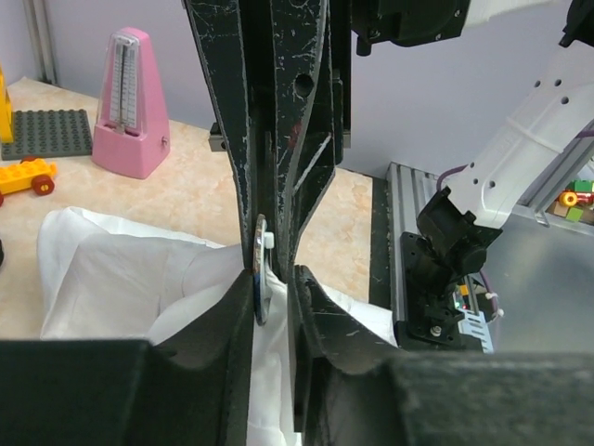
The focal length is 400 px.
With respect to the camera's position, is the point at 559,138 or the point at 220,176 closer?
the point at 559,138

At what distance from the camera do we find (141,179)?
0.614 metres

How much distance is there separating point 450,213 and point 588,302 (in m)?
0.349

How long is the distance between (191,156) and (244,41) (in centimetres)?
55.7

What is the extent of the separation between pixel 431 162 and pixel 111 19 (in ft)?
2.206

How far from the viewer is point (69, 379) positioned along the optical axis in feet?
0.101

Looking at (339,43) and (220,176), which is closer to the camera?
(339,43)

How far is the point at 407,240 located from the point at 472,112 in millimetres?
288

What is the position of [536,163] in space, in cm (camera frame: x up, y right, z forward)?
(6.2, 25.0, 43.0)

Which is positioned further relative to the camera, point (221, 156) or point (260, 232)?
point (221, 156)

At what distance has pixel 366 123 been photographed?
2.581 ft

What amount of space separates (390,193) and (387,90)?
18.9cm

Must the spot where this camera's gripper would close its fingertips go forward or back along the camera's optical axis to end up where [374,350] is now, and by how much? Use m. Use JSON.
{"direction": "back", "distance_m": 0.075}

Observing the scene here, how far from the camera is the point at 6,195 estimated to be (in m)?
0.525

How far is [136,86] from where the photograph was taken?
554mm

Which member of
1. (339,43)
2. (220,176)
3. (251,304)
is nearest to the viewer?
(251,304)

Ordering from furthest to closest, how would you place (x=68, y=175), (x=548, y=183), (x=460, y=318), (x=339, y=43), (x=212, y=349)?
1. (x=548, y=183)
2. (x=68, y=175)
3. (x=460, y=318)
4. (x=339, y=43)
5. (x=212, y=349)

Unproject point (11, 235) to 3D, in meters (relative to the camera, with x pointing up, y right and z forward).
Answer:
(-0.016, -0.358, 0.480)

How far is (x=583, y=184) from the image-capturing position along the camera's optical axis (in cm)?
81.2

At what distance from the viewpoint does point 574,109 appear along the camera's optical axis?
1.293ft

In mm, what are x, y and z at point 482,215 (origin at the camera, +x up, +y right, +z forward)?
(9, 208, 462)

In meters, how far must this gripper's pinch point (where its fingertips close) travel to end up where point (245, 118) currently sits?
0.066

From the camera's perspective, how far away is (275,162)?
16.6 cm

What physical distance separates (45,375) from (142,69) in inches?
23.31

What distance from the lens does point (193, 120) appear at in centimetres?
83.3

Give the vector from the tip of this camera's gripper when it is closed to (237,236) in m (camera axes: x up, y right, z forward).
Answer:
(0.000, -0.079, 0.427)

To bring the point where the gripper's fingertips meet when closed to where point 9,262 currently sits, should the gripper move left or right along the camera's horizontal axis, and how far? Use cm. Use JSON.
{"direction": "left", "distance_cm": 33.2}
